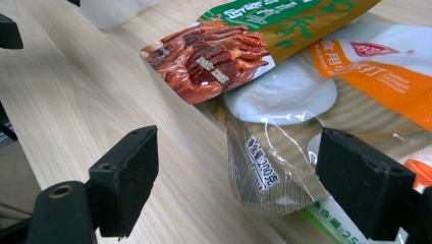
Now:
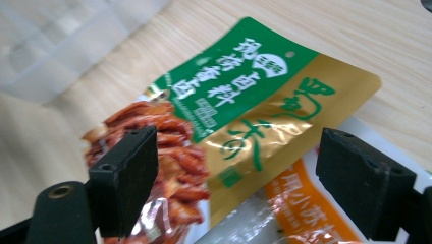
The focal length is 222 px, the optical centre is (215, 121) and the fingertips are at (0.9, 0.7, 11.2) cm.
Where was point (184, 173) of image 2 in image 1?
[245, 46]
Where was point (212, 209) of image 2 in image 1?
[274, 58]
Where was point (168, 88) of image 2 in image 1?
[221, 13]
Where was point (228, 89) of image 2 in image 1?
[273, 10]
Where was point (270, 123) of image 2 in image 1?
[314, 17]
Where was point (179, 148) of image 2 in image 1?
[239, 35]
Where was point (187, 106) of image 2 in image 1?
[239, 20]
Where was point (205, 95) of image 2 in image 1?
[253, 13]
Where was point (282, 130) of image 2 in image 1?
[325, 18]
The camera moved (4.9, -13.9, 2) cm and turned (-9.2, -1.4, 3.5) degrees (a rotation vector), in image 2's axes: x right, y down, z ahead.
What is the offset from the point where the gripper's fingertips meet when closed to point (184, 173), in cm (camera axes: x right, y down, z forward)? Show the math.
Same point in image 1: (245, 46)
Lens distortion: small
With the camera's turn undone = (245, 46) rotated by (9.2, 1.4, -3.5) degrees = (247, 1)
Disparity in y = 1 - 173 = -172 px
Pixels from centre = 1 - 121 = -120 px
Depth = (focal length × move down - pixels from centre × move ahead) / disparity = (222 × (-13.9) - (-120) × 2) / (-172) = (-3085.8 - (-240)) / (-172) = -2845.8 / (-172) = 16.5 cm
Right of the camera = (x - centre x) × depth / focal length = (184 - 215) × 16.5 / 222 = -2.3 cm
Down from the camera = (y - centre y) × depth / focal length = (173 - 121) × 16.5 / 222 = 3.9 cm
Offset = (right, down, depth) - fingertips = (-2.3, 3.9, 16.5) - (0.9, 0.7, 11.2) = (-3.2, 3.2, 5.3) cm
Between the fingers? no
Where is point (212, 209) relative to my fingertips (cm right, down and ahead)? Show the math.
Same point in image 1: (274, 58)
Lens distortion: small
With the camera's turn undone = (274, 58) rotated by (9.2, 1.4, -3.5) degrees = (278, 13)
Disparity in y = 13 - 209 = -196 px
Pixels from centre = 13 - 121 = -108 px
Depth = (focal length × move down - pixels from centre × move ahead) / disparity = (222 × (-13.9) - (-108) × 2) / (-196) = (-3085.8 - (-216)) / (-196) = -2869.8 / (-196) = 14.6 cm
Right of the camera = (x - centre x) × depth / focal length = (212 - 215) × 14.6 / 222 = -0.2 cm
Down from the camera = (y - centre y) × depth / focal length = (209 - 121) × 14.6 / 222 = 5.8 cm
Offset = (right, down, depth) - fingertips = (-0.2, 5.8, 14.6) - (0.9, 0.7, 11.2) = (-1.1, 5.1, 3.4) cm
Between the fingers? no
